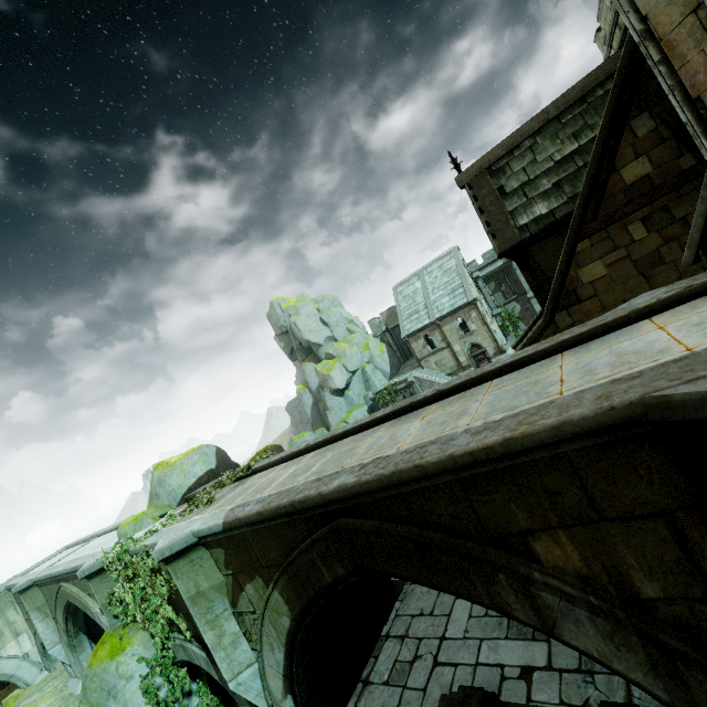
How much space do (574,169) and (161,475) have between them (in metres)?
17.7

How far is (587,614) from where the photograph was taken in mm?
3537

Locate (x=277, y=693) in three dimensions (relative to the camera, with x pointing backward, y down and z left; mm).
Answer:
(-6961, 6689, 1490)

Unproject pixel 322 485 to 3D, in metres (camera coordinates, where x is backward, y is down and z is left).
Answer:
(-5.25, 1.96, 0.47)

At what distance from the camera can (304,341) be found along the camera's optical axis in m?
45.8

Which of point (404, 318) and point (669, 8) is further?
point (404, 318)

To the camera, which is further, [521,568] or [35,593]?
[35,593]

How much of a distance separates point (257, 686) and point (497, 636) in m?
5.09

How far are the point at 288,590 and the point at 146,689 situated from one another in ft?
20.2

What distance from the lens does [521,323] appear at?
36781 mm

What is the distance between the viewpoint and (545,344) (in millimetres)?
6496

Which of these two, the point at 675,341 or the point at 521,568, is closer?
the point at 521,568

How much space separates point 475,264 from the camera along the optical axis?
41.4m

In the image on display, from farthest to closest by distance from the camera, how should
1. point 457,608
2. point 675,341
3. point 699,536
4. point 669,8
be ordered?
1. point 457,608
2. point 669,8
3. point 675,341
4. point 699,536

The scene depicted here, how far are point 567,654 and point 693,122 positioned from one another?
29.0ft

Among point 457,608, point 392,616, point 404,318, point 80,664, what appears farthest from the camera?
point 404,318

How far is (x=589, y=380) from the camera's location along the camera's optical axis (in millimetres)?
4406

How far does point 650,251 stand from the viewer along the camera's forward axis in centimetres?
870

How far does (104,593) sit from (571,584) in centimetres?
1217

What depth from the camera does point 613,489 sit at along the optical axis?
3.28 metres

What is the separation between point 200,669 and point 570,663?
9.09 meters

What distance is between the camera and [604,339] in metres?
5.70

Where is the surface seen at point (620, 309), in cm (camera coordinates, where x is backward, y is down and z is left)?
(-601, -74, -453)
